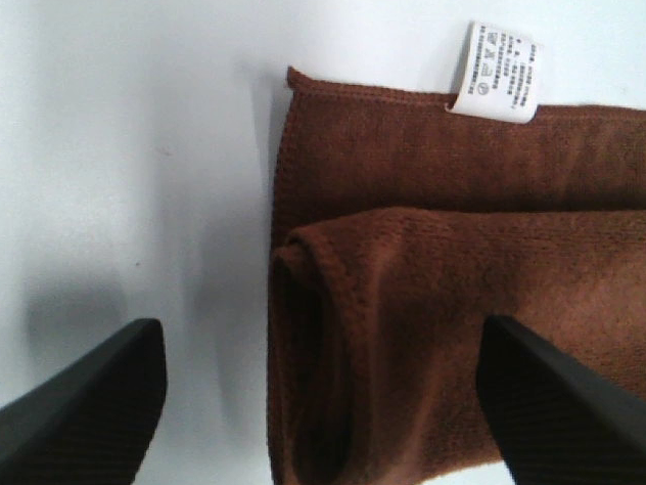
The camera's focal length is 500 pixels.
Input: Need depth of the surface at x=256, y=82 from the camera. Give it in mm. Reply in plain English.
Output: The surface at x=256, y=82 has a depth from the camera of 142mm.
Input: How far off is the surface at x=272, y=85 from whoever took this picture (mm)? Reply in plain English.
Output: Measured from the camera, the surface at x=272, y=85 is 143mm away.
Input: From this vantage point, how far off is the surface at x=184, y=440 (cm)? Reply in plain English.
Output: In this image, the depth of the surface at x=184, y=440 is roughly 14.6cm.
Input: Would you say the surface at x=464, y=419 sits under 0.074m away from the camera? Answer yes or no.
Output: No
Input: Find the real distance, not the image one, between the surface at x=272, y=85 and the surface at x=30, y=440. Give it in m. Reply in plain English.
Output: Straight-line distance, the surface at x=272, y=85 to the surface at x=30, y=440: 0.105m.
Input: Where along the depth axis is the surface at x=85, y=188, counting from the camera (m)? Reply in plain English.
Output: The range from the camera to the surface at x=85, y=188 is 0.132m.
